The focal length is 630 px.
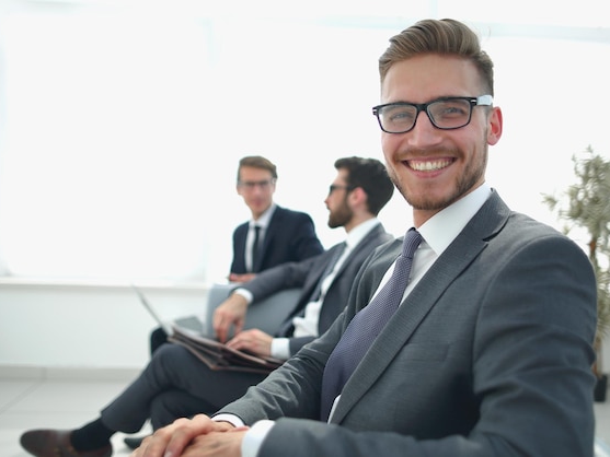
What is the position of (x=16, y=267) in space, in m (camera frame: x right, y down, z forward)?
(-2.38, 0.32, 5.18)

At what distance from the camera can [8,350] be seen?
5.02 metres

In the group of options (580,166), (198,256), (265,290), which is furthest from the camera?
(198,256)

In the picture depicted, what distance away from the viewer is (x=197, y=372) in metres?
2.66

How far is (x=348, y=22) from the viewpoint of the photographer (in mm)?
5116

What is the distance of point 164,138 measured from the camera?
201 inches

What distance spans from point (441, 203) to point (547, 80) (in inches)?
171

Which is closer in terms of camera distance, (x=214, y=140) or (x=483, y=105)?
(x=483, y=105)

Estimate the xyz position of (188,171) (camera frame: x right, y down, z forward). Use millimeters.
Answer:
(-950, -471, 5133)

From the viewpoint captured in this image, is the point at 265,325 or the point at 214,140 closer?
the point at 265,325

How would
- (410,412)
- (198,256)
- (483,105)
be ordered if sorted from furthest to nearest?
1. (198,256)
2. (483,105)
3. (410,412)

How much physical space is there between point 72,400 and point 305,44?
3276 mm

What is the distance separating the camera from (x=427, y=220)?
1.34 m

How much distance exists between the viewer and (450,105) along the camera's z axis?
1.26m

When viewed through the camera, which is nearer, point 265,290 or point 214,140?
point 265,290

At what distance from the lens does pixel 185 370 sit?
268 centimetres

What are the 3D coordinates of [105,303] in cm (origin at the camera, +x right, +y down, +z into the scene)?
(-160, 60, 503)

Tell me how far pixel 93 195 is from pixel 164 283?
3.05 feet

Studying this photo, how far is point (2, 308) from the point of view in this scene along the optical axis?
16.4ft

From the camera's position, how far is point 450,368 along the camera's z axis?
3.39ft

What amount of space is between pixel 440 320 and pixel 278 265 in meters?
2.96

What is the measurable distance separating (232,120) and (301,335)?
263 centimetres

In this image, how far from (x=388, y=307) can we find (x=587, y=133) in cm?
450
